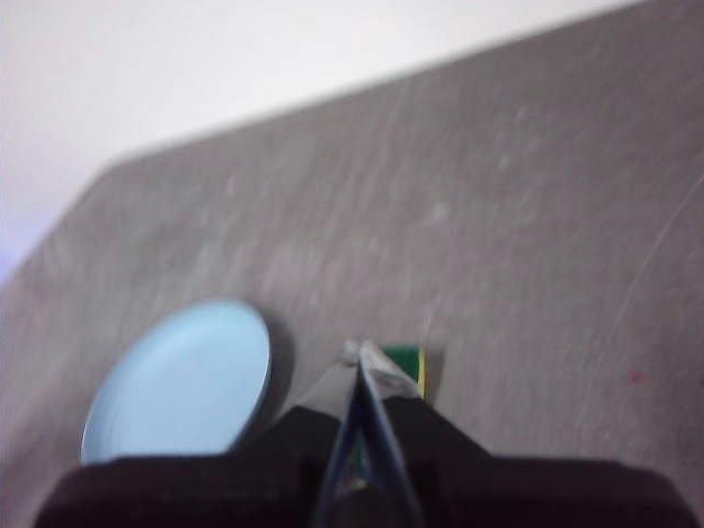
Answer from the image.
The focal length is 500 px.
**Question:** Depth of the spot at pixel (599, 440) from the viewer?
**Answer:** 30.5 centimeters

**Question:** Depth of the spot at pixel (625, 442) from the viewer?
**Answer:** 29.8 centimeters

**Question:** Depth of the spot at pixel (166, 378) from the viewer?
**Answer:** 51.6 centimeters

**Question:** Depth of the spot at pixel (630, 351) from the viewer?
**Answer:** 33.1 centimeters

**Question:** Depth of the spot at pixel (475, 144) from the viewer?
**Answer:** 55.2 centimeters

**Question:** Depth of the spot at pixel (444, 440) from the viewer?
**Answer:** 8.4 centimeters

